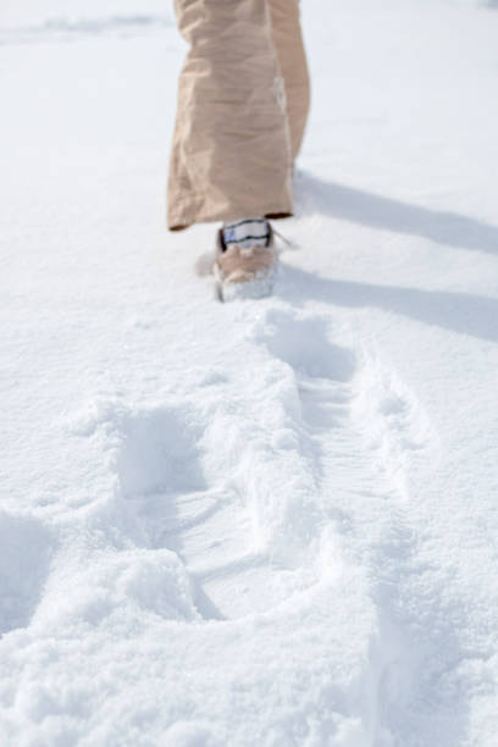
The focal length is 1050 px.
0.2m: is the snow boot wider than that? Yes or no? no
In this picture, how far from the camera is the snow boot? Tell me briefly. Its depth is about 1.58m.
